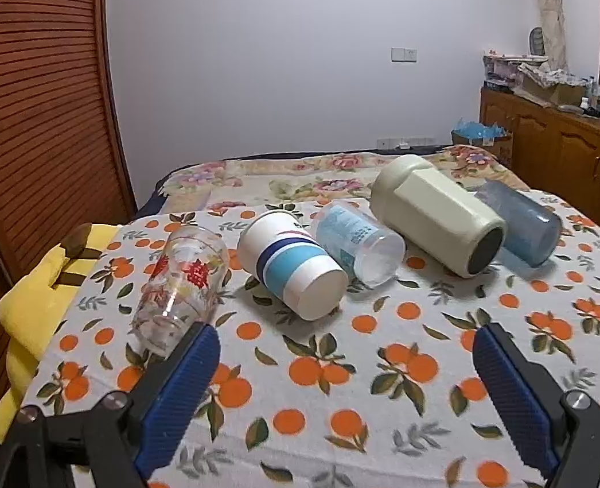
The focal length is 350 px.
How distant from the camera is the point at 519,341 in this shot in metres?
0.242

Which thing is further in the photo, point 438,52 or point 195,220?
point 438,52

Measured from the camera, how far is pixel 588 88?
52.67 inches

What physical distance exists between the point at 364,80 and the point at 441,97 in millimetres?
560

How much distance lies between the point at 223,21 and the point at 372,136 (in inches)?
48.54

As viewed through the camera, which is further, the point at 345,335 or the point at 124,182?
the point at 124,182

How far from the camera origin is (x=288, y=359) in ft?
0.846

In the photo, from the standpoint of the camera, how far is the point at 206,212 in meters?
0.481

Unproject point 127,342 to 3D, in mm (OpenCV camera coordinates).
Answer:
(-154, 87, 277)

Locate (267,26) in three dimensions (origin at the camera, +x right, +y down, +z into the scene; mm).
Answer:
(-233, -1285, 1817)

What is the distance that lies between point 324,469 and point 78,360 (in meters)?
0.225

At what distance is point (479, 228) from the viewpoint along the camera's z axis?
28.3cm

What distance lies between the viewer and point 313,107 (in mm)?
2109

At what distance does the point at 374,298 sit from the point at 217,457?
192mm

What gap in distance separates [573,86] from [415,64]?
102.6cm

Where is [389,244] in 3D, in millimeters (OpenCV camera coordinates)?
(81, 0, 311)

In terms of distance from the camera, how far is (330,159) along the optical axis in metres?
1.455

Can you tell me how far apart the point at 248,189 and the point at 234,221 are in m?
0.776

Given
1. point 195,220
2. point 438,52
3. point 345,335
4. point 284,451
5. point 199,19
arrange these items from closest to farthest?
1. point 284,451
2. point 345,335
3. point 195,220
4. point 199,19
5. point 438,52

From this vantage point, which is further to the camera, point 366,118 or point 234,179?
point 366,118

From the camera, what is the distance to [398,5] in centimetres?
176.7

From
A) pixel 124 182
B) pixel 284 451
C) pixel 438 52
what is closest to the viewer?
pixel 284 451

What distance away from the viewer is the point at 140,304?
0.247 m
